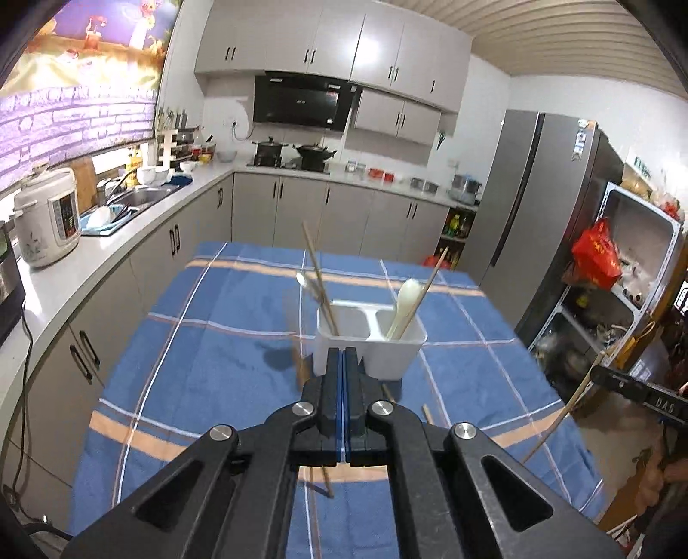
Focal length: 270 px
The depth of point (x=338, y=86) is 1.82 m.
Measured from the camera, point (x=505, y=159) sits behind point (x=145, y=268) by 0.77 m.
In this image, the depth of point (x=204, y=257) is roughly 0.59 m.
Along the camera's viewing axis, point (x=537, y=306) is 1.38 m out.
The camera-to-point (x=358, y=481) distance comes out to 0.25 m.
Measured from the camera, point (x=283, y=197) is 2.09 m away.
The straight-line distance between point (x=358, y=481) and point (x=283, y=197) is 2.15 m.
